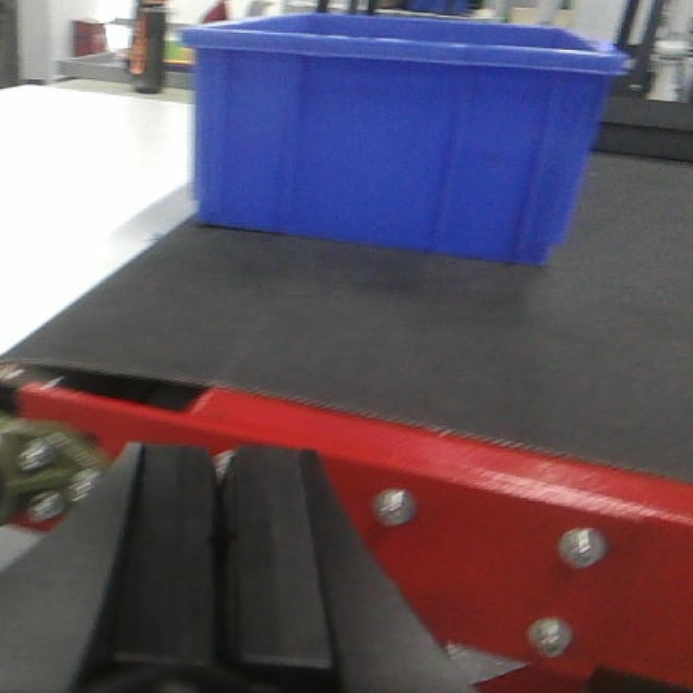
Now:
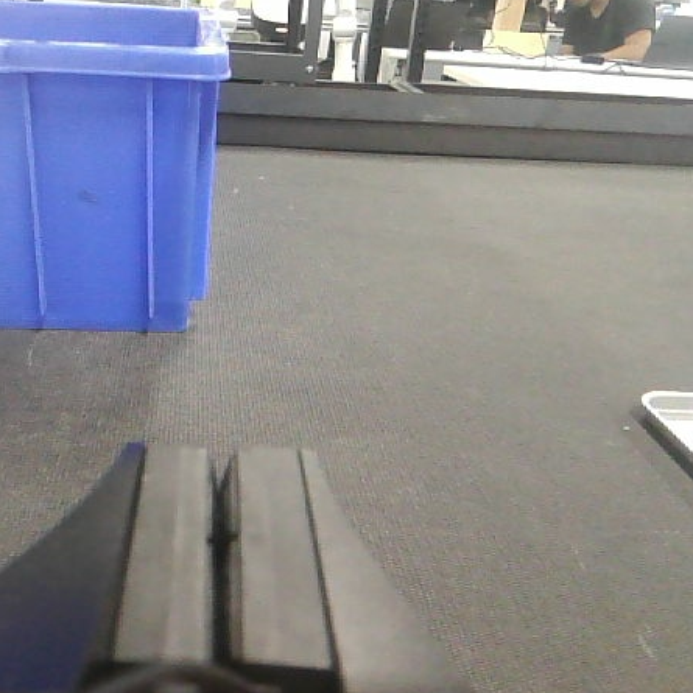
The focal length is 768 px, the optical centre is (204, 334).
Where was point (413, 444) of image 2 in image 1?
out of view
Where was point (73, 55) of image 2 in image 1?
[508, 55]
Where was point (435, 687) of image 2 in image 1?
on the gripper
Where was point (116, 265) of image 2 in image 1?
[500, 210]
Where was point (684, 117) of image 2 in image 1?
out of view
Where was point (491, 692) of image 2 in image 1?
out of view
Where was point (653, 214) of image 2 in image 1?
out of view
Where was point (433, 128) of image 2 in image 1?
out of view
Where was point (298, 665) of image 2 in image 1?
on the gripper
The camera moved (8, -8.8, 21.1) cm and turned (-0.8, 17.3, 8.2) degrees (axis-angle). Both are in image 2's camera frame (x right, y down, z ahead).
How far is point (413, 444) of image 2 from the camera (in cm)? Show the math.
Match in image 1: out of view, so can't triangulate
Depth by eye ≈ 38.3 cm
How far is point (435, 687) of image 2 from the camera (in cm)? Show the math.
Match in image 1: it moves with the camera, so can't triangulate
Depth by eye ≈ 6.8 cm
